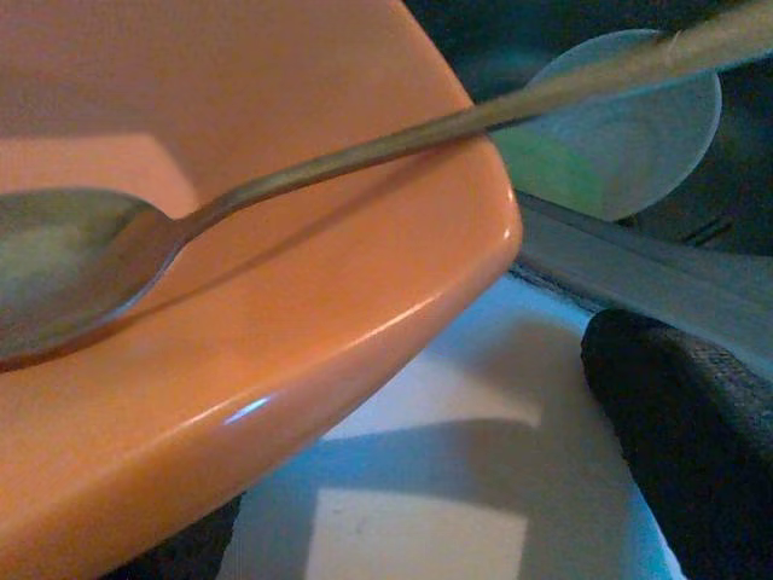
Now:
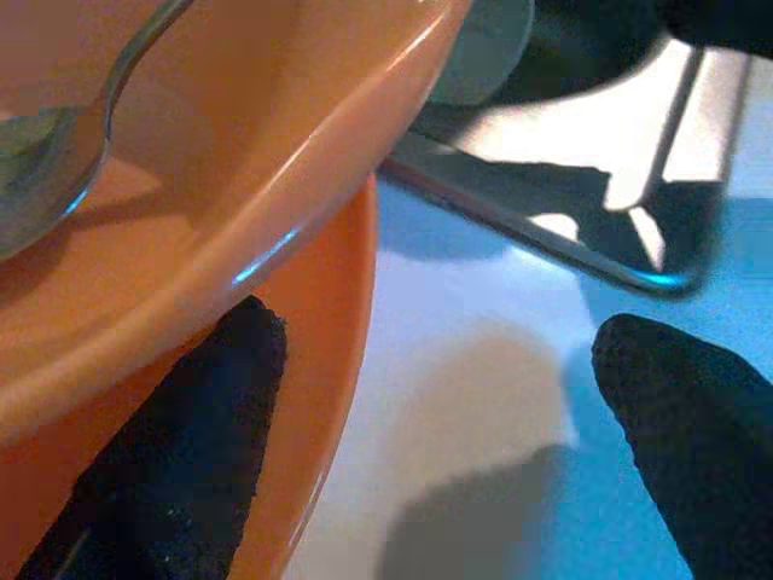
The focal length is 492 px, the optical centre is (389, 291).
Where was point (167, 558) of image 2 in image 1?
on the gripper
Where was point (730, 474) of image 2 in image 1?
on the gripper
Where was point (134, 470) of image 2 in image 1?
on the gripper
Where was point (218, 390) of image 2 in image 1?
on the gripper
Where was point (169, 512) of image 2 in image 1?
on the gripper
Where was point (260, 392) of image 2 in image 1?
on the gripper
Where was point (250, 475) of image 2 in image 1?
on the gripper
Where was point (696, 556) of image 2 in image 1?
on the gripper
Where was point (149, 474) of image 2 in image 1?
on the gripper
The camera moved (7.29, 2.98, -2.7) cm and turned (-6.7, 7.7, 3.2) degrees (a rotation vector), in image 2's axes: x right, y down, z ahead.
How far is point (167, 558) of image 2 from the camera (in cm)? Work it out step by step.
In image 1: it moves with the camera, so can't triangulate
Depth by eye ~ 5.6 cm
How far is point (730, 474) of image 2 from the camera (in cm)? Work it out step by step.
In image 1: it moves with the camera, so can't triangulate
Depth by eye ~ 6.2 cm
